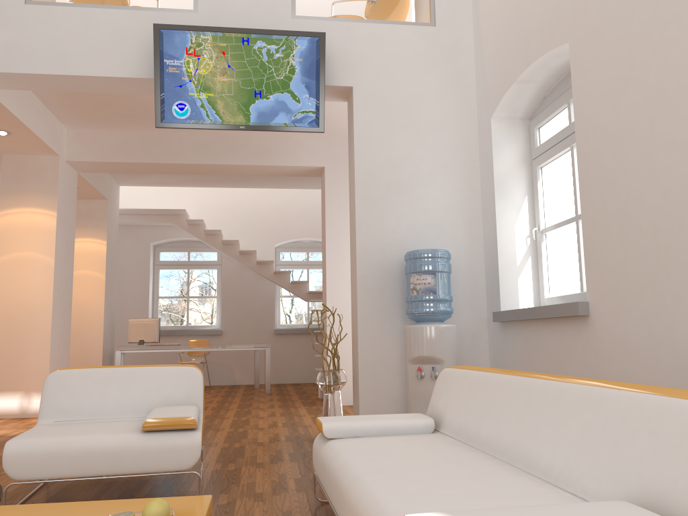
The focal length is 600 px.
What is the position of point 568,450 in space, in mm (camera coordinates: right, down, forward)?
(658, 564, 1746)

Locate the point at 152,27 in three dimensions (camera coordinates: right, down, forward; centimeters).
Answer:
(-162, -195, 504)

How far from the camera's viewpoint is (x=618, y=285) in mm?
3206

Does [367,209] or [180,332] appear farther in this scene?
[180,332]

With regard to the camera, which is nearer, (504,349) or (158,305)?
(504,349)

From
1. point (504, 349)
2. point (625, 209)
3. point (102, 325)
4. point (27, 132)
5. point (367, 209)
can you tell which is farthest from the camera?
point (102, 325)

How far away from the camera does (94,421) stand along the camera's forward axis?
3.40 metres

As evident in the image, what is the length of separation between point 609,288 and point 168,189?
9392 mm

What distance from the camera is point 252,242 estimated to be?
37.1ft

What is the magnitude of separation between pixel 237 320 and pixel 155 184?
290 centimetres

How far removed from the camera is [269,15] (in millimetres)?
5199

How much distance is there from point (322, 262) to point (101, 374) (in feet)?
14.8

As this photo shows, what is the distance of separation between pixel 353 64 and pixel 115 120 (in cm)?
327

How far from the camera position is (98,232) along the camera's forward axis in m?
9.11

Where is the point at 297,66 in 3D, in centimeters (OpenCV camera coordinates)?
(-38, -160, 496)

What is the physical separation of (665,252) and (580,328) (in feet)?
2.91

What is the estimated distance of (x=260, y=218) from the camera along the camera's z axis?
37.4ft

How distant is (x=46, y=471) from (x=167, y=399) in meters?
0.83

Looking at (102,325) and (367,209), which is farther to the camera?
(102,325)

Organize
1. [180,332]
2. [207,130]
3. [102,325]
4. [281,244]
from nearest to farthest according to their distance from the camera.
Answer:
[207,130], [102,325], [180,332], [281,244]

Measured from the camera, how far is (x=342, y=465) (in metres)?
2.21

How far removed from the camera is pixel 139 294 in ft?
35.8

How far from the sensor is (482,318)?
5.08m
